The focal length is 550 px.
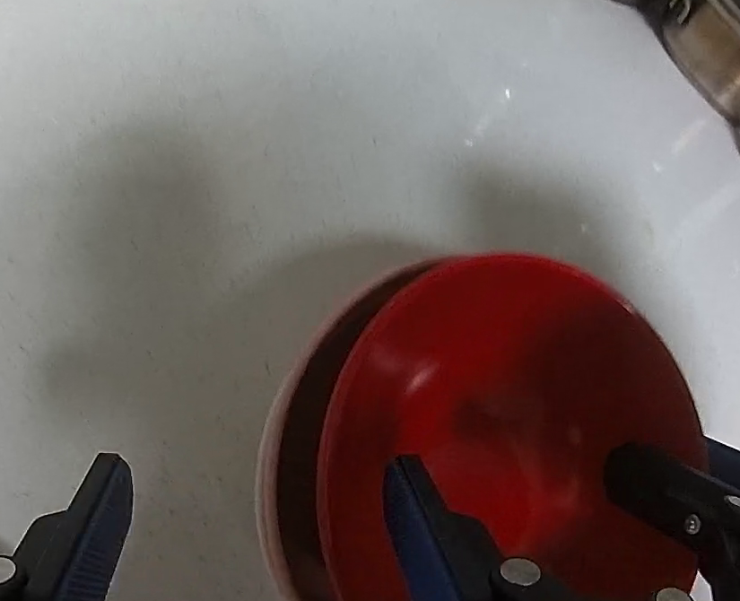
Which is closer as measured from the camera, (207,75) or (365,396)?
(365,396)

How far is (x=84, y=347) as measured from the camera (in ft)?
0.580

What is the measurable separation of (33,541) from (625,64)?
18.02 inches

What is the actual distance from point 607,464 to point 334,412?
87mm

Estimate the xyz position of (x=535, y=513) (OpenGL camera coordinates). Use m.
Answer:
(0.057, -0.068, -0.167)

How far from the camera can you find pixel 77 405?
168 mm

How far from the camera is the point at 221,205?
217 mm

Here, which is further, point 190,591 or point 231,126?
point 231,126

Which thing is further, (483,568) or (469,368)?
(469,368)

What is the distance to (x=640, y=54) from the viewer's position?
393mm

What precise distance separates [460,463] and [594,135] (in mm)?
237

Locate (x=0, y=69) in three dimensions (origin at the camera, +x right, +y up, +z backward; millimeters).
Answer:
(-181, 123, -216)

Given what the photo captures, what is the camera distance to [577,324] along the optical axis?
0.522ft

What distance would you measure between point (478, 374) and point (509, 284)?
3.2 cm

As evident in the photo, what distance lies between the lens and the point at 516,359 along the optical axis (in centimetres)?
16.7

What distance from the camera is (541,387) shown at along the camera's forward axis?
17.0cm

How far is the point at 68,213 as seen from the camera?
19.6cm

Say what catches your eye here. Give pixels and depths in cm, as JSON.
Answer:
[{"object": "red bowl", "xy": [498, 452], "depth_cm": 17.2}]
